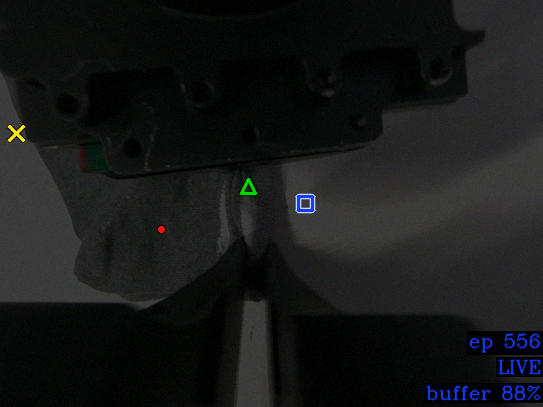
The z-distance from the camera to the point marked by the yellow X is 22.0 cm.
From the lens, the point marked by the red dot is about 16.8 cm away.
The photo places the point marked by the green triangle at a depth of 14.4 cm.
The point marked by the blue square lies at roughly 15.1 cm from the camera.
